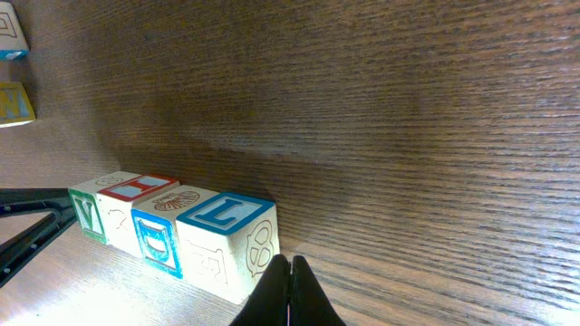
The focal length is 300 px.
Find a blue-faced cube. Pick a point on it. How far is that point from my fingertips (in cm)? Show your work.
Where the fingertips would meet: pixel (286, 269), depth: about 9.5 cm
Blue-faced cube: pixel (228, 226), depth: about 10.8 cm
Ahead = object depth - fingertip depth = 10.8 - 9.5 = 1.3 cm
Right of the fingertips: about -2.1 cm
Down from the fingertips: about -1.1 cm
Total distance = sqrt(ahead^2 + right^2 + down^2) = sqrt(1.3^2 + (-2.1)^2 + (-1.1)^2) = 2.7 cm
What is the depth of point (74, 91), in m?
0.187
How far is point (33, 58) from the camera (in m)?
0.204
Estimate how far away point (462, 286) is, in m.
0.093
